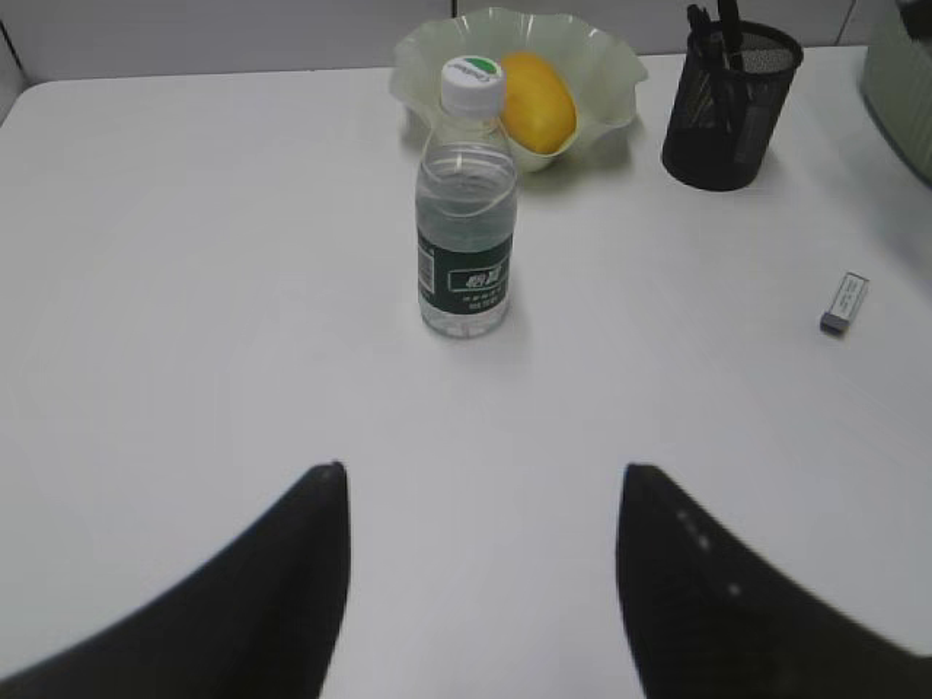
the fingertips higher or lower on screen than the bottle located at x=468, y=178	lower
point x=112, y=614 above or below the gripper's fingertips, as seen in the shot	below
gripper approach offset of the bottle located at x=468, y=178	11.1 in
